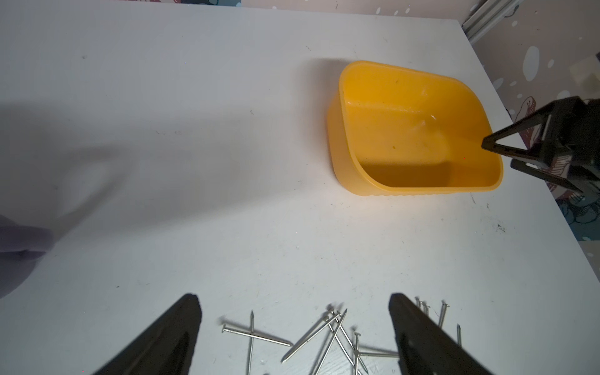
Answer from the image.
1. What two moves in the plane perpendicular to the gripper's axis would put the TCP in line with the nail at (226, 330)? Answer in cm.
Go 6.7 cm to the left and 11.9 cm down.
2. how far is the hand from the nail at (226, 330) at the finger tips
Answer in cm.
I'd put it at 14.8 cm.
